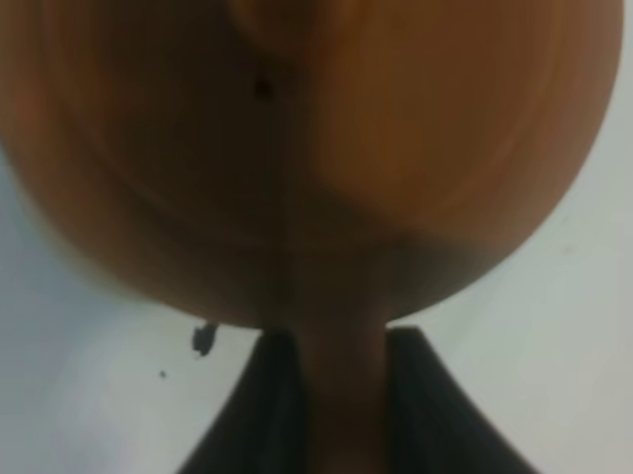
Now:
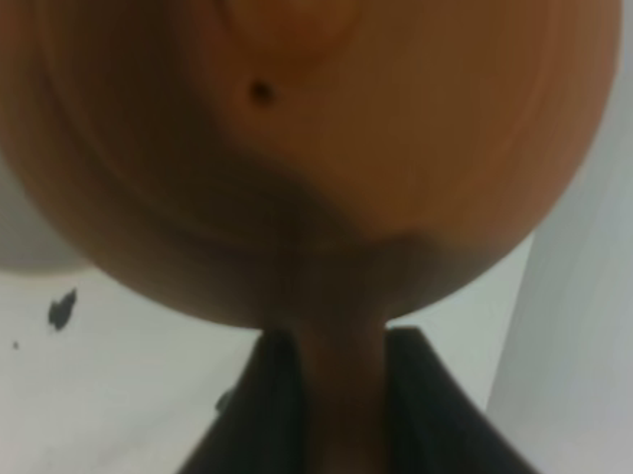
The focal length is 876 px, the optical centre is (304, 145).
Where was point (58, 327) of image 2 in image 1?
[203, 353]
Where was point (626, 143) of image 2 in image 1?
out of view
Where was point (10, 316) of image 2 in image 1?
[157, 345]
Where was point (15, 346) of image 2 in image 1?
[162, 374]
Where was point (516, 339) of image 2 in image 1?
out of view
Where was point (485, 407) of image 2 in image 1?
out of view
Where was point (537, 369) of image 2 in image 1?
out of view
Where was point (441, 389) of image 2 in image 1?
on the gripper
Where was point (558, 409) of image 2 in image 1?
out of view
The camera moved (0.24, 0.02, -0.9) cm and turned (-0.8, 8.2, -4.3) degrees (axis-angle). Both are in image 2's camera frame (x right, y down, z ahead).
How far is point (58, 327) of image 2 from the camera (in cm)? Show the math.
In image 1: (203, 353)
Lens distortion: small
Without the rotation = (203, 353) rotated by (0.8, -8.2, 4.3) degrees = (58, 333)
Parallax in y = 333 − 327 = 6 px, too small to triangulate
Depth ≈ 23.4 cm
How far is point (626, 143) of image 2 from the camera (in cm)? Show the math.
In image 1: out of view, so can't triangulate
Depth ≈ 44.7 cm
